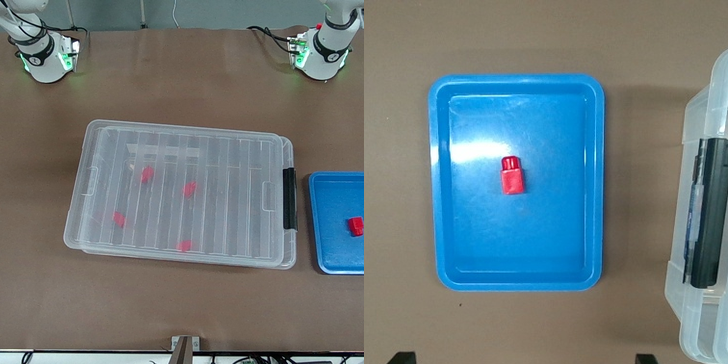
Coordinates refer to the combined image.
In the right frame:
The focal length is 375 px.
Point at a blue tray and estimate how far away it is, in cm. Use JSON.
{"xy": [555, 231], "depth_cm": 61.6}
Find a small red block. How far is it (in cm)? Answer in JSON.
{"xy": [512, 177], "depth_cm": 56.9}
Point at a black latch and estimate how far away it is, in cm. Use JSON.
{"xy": [710, 213], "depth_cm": 43.6}
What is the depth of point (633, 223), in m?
0.614
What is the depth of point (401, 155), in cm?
59.4
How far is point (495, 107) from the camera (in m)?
0.584
